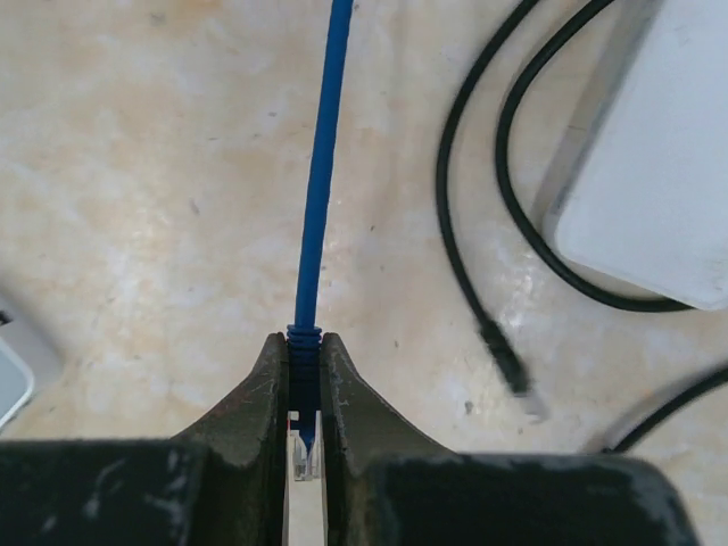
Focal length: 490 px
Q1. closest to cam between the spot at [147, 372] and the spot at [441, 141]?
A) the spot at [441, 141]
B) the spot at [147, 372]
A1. A

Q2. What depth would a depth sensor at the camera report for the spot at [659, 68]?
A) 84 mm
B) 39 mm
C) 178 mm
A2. C

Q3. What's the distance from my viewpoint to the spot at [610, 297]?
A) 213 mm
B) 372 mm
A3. A

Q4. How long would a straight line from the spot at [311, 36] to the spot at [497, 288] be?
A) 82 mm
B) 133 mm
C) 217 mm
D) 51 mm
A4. B

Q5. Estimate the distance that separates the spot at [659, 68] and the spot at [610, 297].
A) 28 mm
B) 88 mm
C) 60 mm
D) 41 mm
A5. B

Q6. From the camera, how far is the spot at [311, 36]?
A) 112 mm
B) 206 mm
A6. B

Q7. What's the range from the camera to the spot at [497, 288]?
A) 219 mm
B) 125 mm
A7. A

